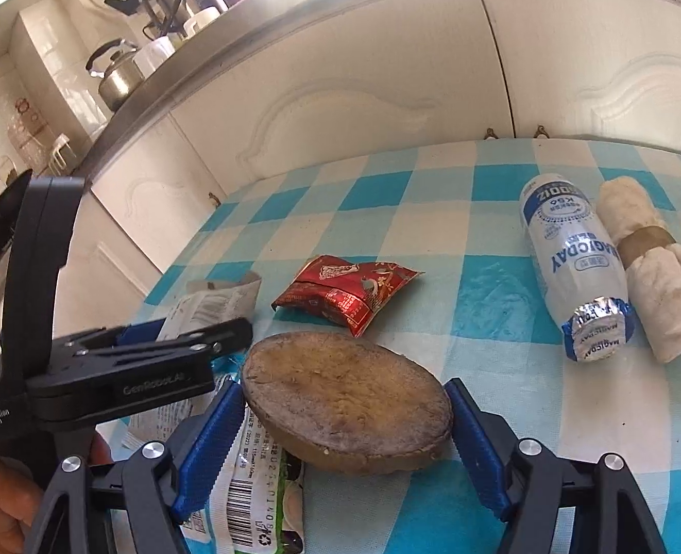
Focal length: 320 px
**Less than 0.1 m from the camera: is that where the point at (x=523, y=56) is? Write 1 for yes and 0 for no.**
0

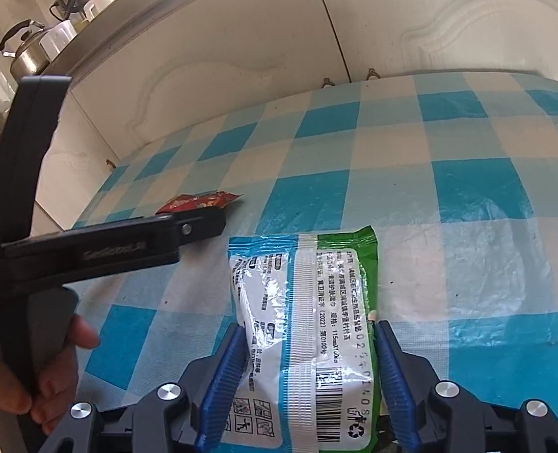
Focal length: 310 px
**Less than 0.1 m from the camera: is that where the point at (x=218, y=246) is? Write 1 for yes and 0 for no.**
0

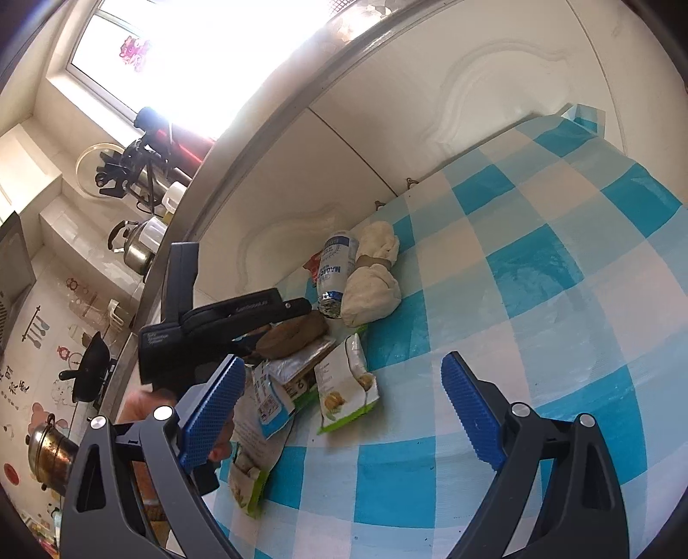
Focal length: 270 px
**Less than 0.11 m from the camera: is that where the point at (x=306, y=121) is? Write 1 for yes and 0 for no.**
0

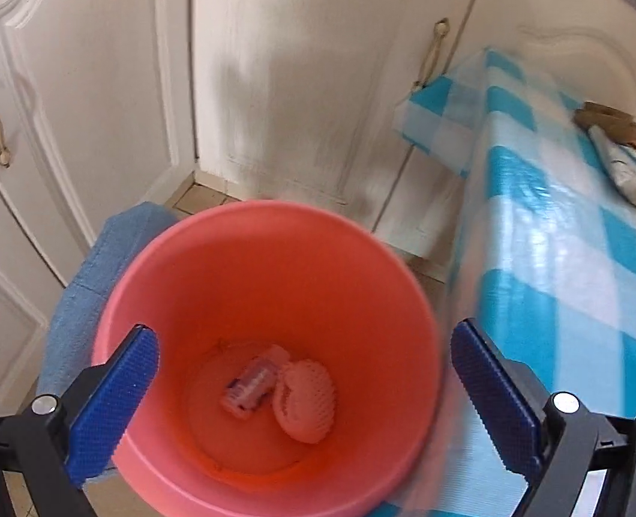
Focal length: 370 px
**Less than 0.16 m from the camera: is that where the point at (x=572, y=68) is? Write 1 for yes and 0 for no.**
0

